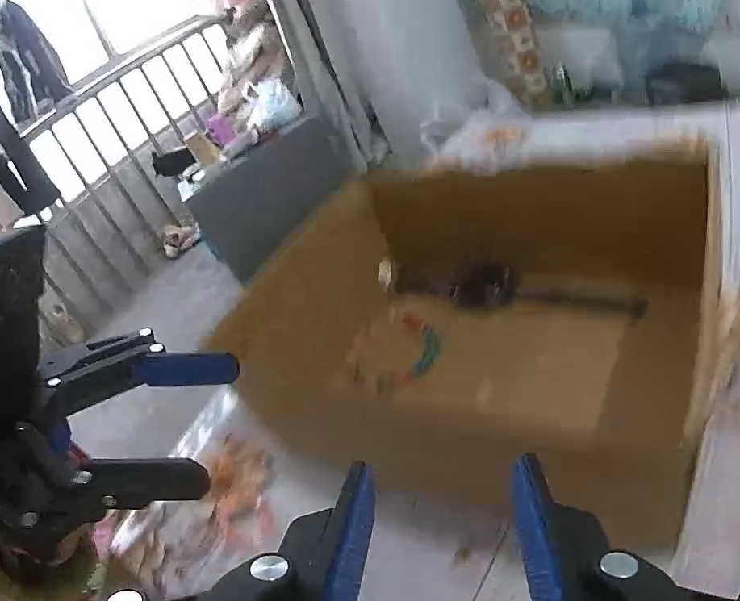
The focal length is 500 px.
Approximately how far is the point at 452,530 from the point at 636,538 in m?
0.114

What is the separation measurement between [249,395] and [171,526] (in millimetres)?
171

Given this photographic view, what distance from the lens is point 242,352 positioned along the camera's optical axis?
358 mm

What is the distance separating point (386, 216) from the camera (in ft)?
1.478

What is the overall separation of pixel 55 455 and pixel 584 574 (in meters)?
0.200

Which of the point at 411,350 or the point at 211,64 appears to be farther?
the point at 211,64

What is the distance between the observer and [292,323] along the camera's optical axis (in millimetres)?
397

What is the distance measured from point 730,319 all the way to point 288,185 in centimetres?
157.6

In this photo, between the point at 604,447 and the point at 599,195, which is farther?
the point at 599,195

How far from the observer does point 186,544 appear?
348 millimetres

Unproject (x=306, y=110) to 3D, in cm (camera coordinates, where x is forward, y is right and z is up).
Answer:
(190.9, -27.3, 77.0)

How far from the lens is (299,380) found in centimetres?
40.4

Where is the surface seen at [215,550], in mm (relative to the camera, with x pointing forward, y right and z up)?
(332, -124, -185)

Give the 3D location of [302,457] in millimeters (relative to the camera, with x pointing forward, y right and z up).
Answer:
(365, -54, -119)

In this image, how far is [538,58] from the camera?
1844mm

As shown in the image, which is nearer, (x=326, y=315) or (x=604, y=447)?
(x=604, y=447)

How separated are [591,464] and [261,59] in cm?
215.1

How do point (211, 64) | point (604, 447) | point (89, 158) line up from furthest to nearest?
point (211, 64)
point (89, 158)
point (604, 447)

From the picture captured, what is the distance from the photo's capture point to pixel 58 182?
2109 mm

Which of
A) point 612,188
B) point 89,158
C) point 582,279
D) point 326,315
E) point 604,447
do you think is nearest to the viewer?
point 604,447

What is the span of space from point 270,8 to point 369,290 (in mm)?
1964

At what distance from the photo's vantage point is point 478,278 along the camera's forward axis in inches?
16.30

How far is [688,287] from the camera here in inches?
12.34
